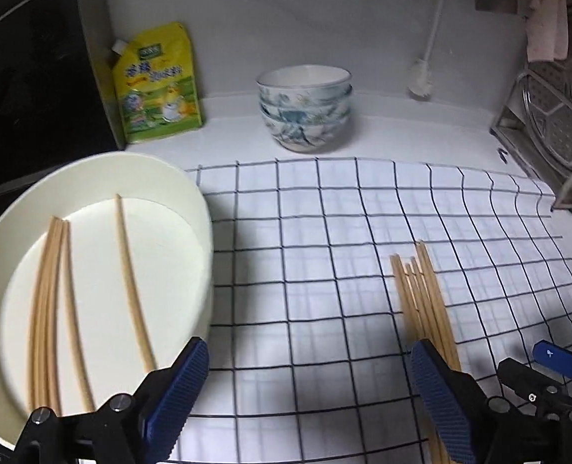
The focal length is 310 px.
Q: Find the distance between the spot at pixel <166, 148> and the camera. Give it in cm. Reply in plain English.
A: As far as I can tell, the spot at pixel <166, 148> is 42.2 centimetres from the camera.
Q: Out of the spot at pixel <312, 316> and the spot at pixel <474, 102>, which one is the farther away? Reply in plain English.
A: Seen from the camera, of the spot at pixel <312, 316> and the spot at pixel <474, 102> the further one is the spot at pixel <474, 102>.
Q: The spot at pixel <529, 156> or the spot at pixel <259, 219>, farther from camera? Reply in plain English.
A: Between the spot at pixel <259, 219> and the spot at pixel <529, 156>, the one that lies farther from the camera is the spot at pixel <529, 156>.
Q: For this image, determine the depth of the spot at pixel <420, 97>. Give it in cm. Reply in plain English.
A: The distance from the camera to the spot at pixel <420, 97> is 45.8 centimetres.
